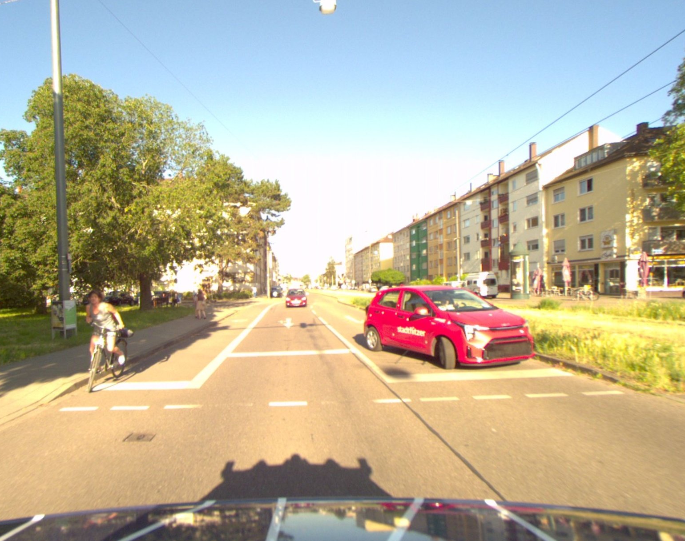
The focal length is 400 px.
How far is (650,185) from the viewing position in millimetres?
40017

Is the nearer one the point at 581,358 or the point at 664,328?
the point at 581,358

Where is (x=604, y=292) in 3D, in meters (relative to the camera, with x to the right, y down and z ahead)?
(24.42, 2.33, 43.07)

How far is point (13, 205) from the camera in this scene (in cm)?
2062

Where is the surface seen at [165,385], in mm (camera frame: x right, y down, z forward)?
(-3219, 2067, 6757)

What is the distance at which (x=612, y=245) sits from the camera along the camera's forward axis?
41.7 m

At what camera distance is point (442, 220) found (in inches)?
3212

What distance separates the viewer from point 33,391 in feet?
18.9

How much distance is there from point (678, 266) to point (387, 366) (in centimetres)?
4691

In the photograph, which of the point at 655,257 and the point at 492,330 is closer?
the point at 492,330

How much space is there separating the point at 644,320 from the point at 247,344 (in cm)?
1364

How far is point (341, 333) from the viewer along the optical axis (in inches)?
545

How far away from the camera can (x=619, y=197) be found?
41.4m

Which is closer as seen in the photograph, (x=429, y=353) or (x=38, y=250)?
(x=429, y=353)

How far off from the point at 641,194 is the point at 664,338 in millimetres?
34935

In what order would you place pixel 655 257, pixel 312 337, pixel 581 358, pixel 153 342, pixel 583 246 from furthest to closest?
pixel 583 246
pixel 655 257
pixel 312 337
pixel 153 342
pixel 581 358

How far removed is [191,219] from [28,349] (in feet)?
38.3

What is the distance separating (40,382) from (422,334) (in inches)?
277

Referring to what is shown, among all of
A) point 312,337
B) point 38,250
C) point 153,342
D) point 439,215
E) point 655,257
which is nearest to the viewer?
point 153,342

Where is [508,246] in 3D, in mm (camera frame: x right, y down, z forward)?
(22199, -3137, 60721)

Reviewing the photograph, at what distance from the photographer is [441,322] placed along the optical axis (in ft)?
25.1

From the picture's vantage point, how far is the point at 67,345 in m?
10.1

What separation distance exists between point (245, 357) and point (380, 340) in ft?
10.7
